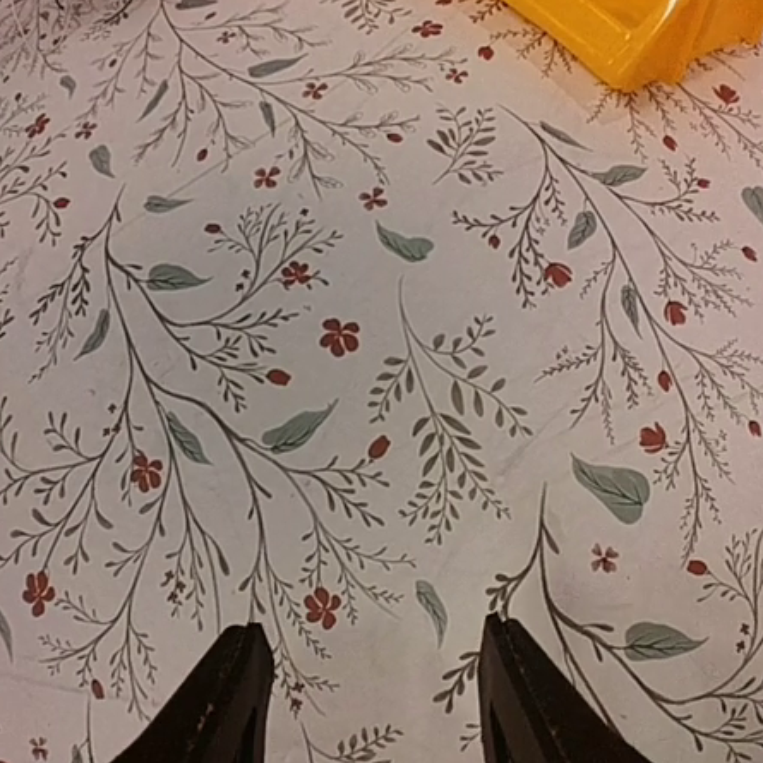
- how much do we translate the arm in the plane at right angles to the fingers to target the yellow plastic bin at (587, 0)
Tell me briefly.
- Adjust 11 centimeters right and 14 centimeters up.
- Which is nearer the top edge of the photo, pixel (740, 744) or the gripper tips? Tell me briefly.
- The gripper tips are nearer the top of the photo than pixel (740, 744).
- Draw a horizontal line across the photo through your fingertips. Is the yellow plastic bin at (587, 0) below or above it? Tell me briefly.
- The yellow plastic bin at (587, 0) appears above the fingertips in the photo.
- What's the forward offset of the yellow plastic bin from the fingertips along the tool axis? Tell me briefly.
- It's 23 centimeters.
